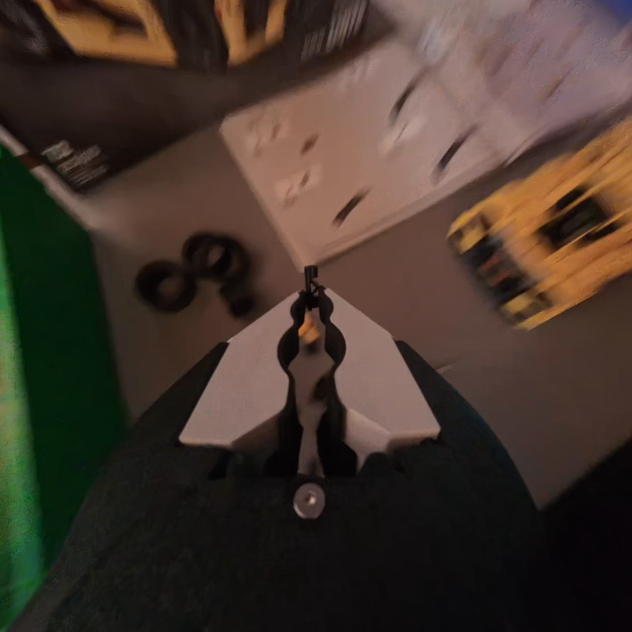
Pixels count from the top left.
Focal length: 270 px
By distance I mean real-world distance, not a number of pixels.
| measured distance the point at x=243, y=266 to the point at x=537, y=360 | 29.0 cm |
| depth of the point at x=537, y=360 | 25.3 cm |
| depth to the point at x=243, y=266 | 23.9 cm |
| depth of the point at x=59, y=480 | 12.8 cm |
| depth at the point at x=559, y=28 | 36.2 cm |
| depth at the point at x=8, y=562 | 16.1 cm |
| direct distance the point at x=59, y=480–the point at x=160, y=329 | 12.6 cm |
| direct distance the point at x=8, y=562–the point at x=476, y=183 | 49.1 cm |
